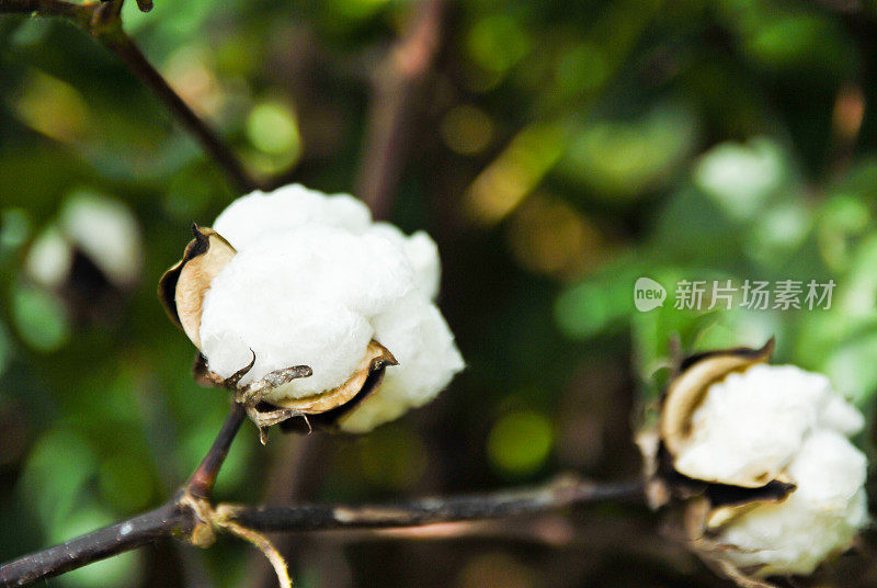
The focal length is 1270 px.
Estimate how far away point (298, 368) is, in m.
0.26
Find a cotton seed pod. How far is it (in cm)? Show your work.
Location: (312, 311)
Edges: (181, 260), (459, 368)
Size in pixels = sqrt((459 - 181)^2 + (368 - 260)^2) = 298 px
Real size ≈ 6.2 cm
Depth = focal length * real size / size in pixels = 1270 * 6.2 / 298 = 26.4 cm
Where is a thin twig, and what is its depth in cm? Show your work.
Location: (433, 509)
Edges: (219, 516), (640, 493)
Size in pixels = sqrt((640 - 219)^2 + (516 - 493)^2) = 422 px
Real size ≈ 9.9 cm
Depth = focal length * real size / size in pixels = 1270 * 9.9 / 422 = 29.8 cm
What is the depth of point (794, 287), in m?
0.38
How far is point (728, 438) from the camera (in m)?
0.30
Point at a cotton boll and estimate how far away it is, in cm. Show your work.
Location: (303, 304)
Edges: (202, 350), (406, 262)
Size in pixels = sqrt((406 - 202)^2 + (350 - 262)^2) = 222 px
Real size ≈ 4.6 cm
Depth = focal length * real size / size in pixels = 1270 * 4.6 / 222 = 26.3 cm
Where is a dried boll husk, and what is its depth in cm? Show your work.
Location: (270, 386)
Edges: (167, 272), (342, 417)
Size in pixels = sqrt((342 - 167)^2 + (417 - 272)^2) = 227 px
Real size ≈ 4.7 cm
Depth = focal length * real size / size in pixels = 1270 * 4.7 / 227 = 26.3 cm
